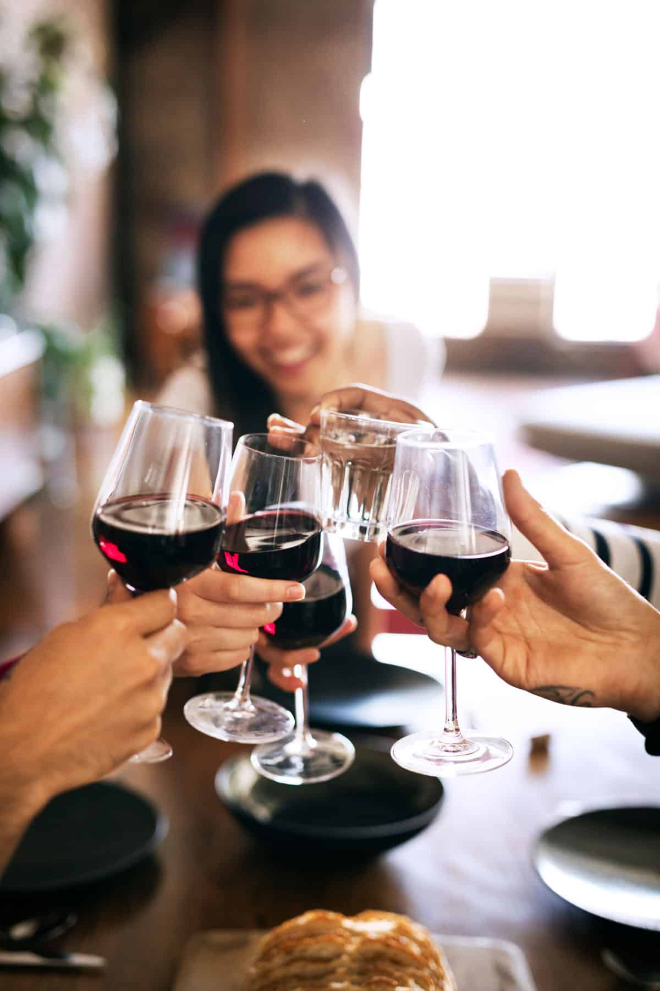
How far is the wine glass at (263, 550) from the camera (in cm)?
79.2
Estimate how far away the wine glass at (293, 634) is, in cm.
92.6
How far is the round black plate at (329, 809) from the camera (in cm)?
103.3
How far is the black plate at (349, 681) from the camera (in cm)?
131.7
